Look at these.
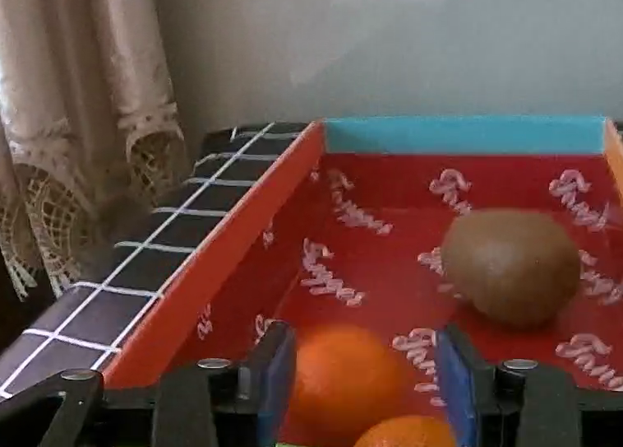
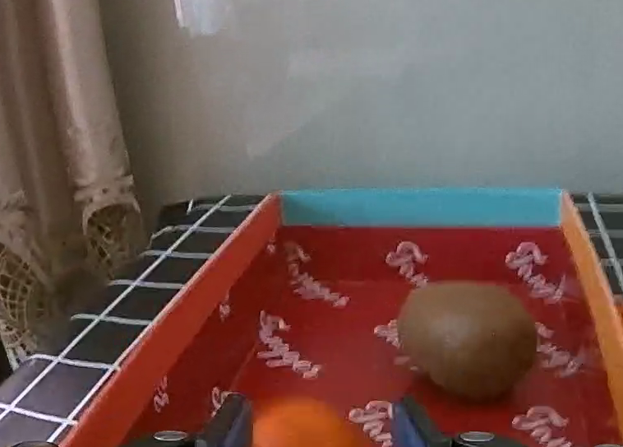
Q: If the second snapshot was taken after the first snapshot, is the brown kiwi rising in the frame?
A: No
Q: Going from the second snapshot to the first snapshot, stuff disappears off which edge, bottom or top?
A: Top
